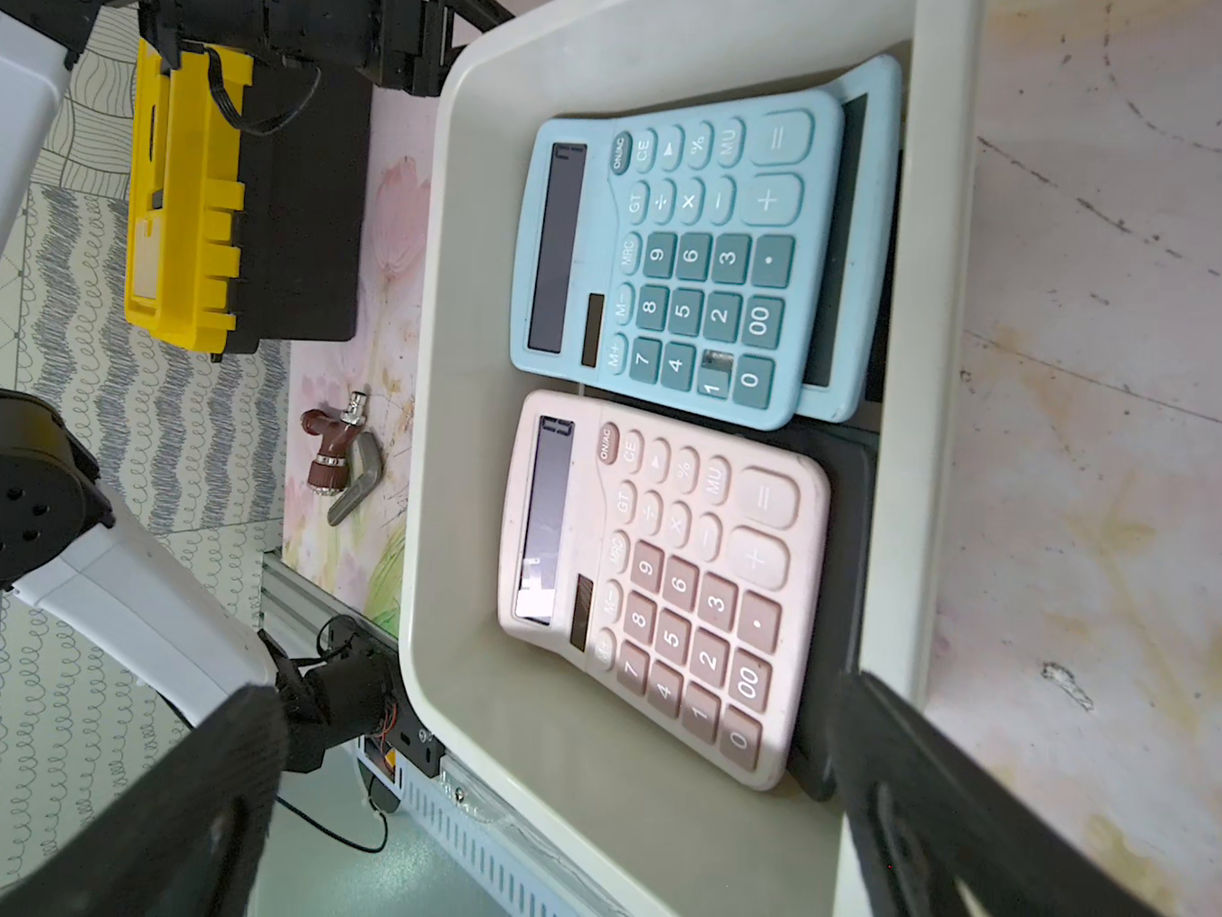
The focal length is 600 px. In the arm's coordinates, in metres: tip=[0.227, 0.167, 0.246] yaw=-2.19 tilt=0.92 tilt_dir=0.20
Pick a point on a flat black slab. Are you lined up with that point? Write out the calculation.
Flat black slab: pixel (846, 589)
Spot straight below the gripper: (862, 573)
Offset right in the picture ≈ -0.006 m
Offset up in the picture ≈ -0.005 m
Picture right, in the arm's axes = (cos(yaw), sin(yaw)) = (cos(-2.19), sin(-2.19)) = (-0.580, -0.814)
Picture up, in the arm's axes = (-sin(yaw), cos(yaw)) = (0.814, -0.580)
Move = offset right * picture right + offset up * picture up = -0.006 * (-0.580, -0.814) + (-0.005) * (0.814, -0.580) = (-0.001, 0.008) m
Target = tip + move = (0.227, 0.167) + (-0.001, 0.008) = (0.226, 0.175) m
Distance to move = sqrt((-0.001)^2 + 0.008^2) = 0.008 m
Lined up (within 0.02 m)? 0.008 < 0.02, so yes
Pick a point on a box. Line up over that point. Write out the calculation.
Box: pixel (461, 472)
Spot straight below the gripper: (862, 573)
Offset right in the picture ≈ -0.172 m
Offset up in the picture ≈ 0.026 m
Picture right, in the arm's axes = (cos(yaw), sin(yaw)) = (cos(-2.19), sin(-2.19)) = (-0.580, -0.814)
Picture up, in the arm's axes = (-sin(yaw), cos(yaw)) = (0.814, -0.580)
Move = offset right * picture right + offset up * picture up = -0.172 * (-0.580, -0.814) + 0.026 * (0.814, -0.580) = (0.121, 0.125) m
Target = tip + move = (0.227, 0.167) + (0.121, 0.125) = (0.348, 0.292) m
Distance to move = sqrt(0.121^2 + 0.125^2) = 0.174 m
Already lined up (within 0.02 m)? 0.174 >= 0.02, so no
